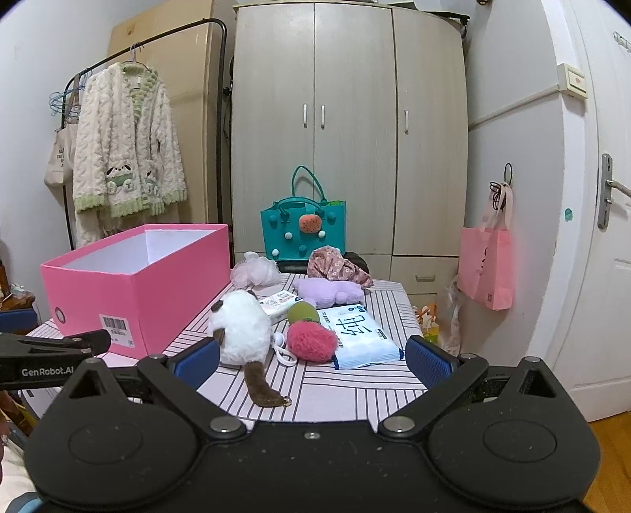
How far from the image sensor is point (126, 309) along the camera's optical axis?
268 mm

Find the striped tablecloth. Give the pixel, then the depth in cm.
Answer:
(355, 386), 27.7 cm

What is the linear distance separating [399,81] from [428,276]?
88.5cm

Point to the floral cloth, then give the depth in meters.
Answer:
(335, 266), 0.461 meters

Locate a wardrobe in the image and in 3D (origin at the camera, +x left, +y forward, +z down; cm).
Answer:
(346, 117), at (-14.6, 107.0, -62.7)

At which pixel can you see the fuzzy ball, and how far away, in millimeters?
(311, 341), 296 millimeters

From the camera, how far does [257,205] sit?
118.7 centimetres

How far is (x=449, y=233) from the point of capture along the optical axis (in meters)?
1.215

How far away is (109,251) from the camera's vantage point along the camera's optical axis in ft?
1.419

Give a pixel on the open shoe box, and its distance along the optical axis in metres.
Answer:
(138, 284), 0.267 metres

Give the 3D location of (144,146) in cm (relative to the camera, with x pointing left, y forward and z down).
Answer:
(67.1, 97.3, -50.7)

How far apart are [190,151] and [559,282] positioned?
4.973 ft

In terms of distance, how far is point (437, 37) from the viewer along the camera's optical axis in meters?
0.916

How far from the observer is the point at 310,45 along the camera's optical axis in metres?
0.963

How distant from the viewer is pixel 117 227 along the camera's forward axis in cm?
101.4

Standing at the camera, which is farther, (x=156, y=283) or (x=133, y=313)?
(x=156, y=283)

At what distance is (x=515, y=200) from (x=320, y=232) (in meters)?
0.695

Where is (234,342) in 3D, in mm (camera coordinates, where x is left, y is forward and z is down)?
(75, 278, 69)

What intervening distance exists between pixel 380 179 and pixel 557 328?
87.7 centimetres

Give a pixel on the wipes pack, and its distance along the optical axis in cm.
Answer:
(363, 339), 33.7 cm

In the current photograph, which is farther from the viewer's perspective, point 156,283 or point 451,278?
point 451,278

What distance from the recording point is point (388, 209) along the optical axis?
118.9cm
